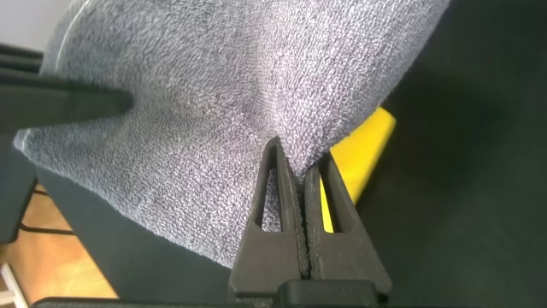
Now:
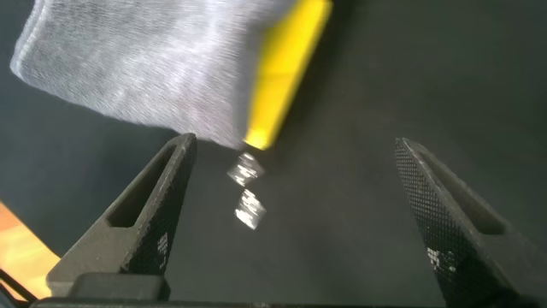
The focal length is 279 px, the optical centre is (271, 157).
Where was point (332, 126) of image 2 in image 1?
[396, 228]
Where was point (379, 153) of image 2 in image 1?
[444, 260]
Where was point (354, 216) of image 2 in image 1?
out of view
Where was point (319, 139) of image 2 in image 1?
[383, 239]
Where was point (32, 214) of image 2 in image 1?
[113, 272]
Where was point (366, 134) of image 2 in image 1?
[430, 240]
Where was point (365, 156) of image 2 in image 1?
[430, 262]
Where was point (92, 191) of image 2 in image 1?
[167, 259]
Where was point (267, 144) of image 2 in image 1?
hidden
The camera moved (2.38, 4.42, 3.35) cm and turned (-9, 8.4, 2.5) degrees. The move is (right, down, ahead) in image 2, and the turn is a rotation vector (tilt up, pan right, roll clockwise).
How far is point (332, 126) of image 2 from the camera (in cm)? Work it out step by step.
Match in image 1: (396, 228)
Lens distortion: small
Without the rotation = (396, 228) rotated by (9, -8.4, -2.5) degrees = (349, 176)
Disparity in y = 176 - 126 = 50 px
Pixels from centre = 176 - 157 = 19 px
Depth = (focal length · move down - pixels from centre · move ahead) / disparity = (279 · 4.42 - 19 · 3.35) / 50 = (1233.18 - 63.65) / 50 = 1169.53 / 50 = 23.4 cm
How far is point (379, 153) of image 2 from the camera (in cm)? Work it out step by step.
Match in image 1: (444, 260)
Lens distortion: small
Without the rotation = (444, 260) rotated by (9, -8.4, -2.5) degrees = (389, 201)
Disparity in y = 201 - 153 = 48 px
Pixels from centre = 201 - 157 = 44 px
Depth = (focal length · move down - pixels from centre · move ahead) / disparity = (279 · 4.42 - 44 · 3.35) / 48 = (1233.18 - 147.4) / 48 = 1085.78 / 48 = 22.6 cm
